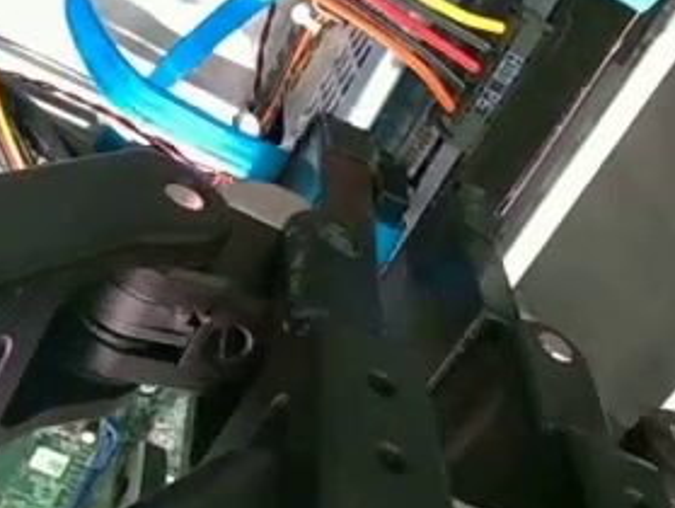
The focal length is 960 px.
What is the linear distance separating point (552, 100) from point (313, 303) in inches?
3.27

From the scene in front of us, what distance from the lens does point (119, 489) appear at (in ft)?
1.10

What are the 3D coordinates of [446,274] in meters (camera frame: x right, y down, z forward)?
(0.016, 0.003, 0.146)

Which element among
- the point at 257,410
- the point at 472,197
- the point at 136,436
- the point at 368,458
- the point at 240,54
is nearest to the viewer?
the point at 368,458

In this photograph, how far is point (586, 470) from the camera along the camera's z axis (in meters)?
0.10

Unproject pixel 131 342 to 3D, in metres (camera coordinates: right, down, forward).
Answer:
(-0.024, 0.010, 0.113)

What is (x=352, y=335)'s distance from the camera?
3.92 inches

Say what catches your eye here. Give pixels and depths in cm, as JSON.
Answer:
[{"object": "disk", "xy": [547, 88], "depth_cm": 16.9}]

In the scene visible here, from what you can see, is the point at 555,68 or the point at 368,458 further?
the point at 555,68

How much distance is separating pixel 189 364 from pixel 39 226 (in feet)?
0.10

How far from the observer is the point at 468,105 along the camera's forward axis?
158 mm

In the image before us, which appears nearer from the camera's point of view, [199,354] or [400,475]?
[400,475]

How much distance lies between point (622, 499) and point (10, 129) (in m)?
0.20

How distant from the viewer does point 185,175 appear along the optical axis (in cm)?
11.9

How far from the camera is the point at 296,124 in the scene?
0.751 ft

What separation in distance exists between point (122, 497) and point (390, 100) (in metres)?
0.21

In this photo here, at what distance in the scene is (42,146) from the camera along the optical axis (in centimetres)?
26.0

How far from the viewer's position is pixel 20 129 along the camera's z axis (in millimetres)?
259
